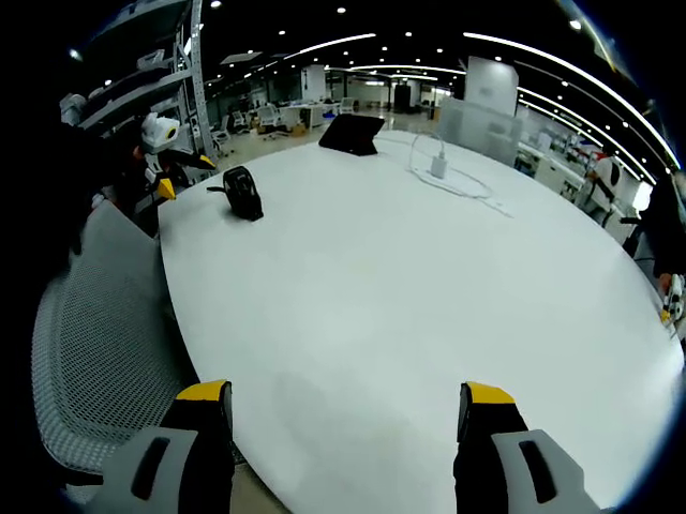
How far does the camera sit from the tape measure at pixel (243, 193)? 0.352 meters
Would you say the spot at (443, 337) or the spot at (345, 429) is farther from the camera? the spot at (443, 337)
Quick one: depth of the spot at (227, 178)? 0.352 meters
